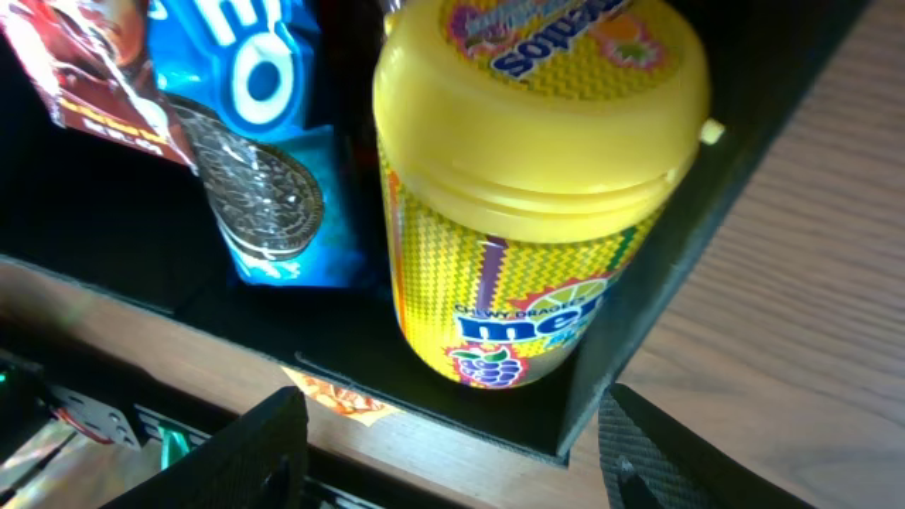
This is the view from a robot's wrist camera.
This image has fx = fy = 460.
Do I correct left or right to get aligned with the blue Oreo pack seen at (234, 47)? left
How far must I push the gripper forward so the fingertips line up with the blue Oreo pack, in inches? Digits only. 0.9
Tell me whether the hand should shift up or down, as the wrist camera sees it, to point at the blue Oreo pack. up
